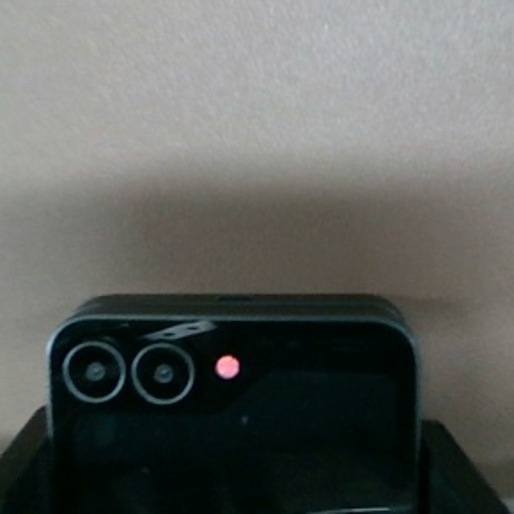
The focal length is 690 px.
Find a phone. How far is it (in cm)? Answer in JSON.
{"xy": [236, 433], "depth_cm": 13.0}
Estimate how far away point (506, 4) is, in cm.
13.5
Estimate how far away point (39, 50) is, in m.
0.140
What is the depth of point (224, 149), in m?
0.140
